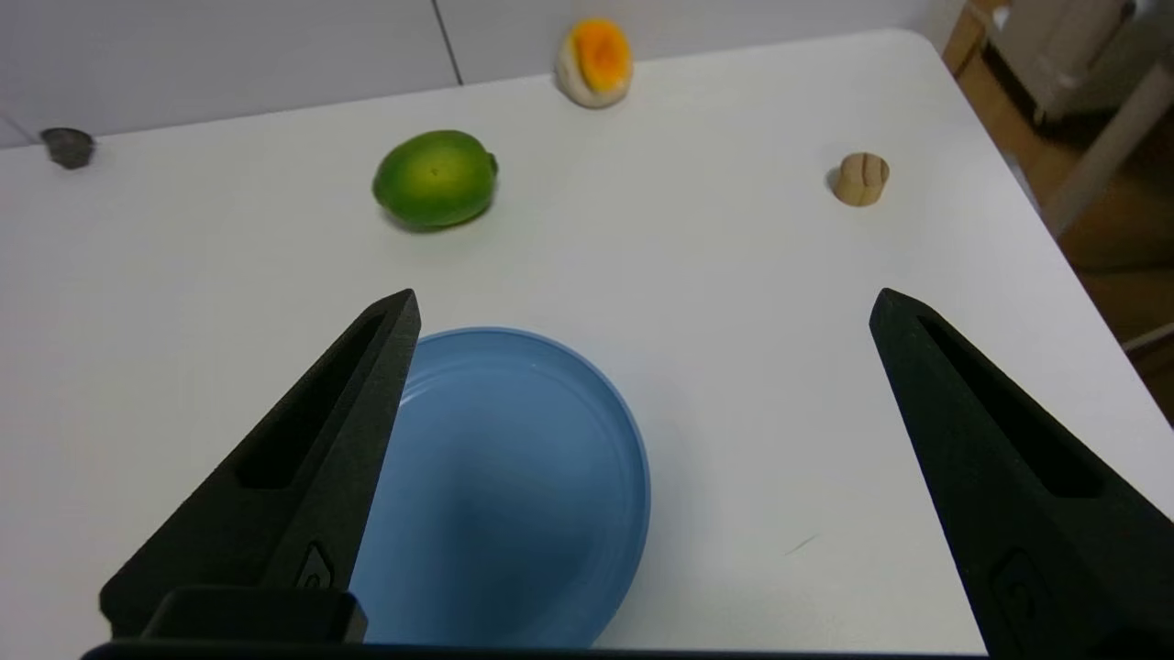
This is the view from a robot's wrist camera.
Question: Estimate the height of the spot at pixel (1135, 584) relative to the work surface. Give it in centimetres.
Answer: about 24.8 centimeters

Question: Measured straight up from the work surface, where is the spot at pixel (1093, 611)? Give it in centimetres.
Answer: about 24.6 centimeters

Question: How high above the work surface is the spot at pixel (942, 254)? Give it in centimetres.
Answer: about 0.0 centimeters

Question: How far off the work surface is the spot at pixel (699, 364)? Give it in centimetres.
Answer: about 0.0 centimeters

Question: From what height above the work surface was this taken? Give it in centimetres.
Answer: about 31.9 centimeters

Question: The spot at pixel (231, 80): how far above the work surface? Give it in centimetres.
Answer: about 3.6 centimeters

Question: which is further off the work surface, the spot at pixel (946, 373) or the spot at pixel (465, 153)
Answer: the spot at pixel (946, 373)

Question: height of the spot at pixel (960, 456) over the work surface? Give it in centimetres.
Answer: about 23.1 centimeters

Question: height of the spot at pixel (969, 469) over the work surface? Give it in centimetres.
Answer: about 23.2 centimeters

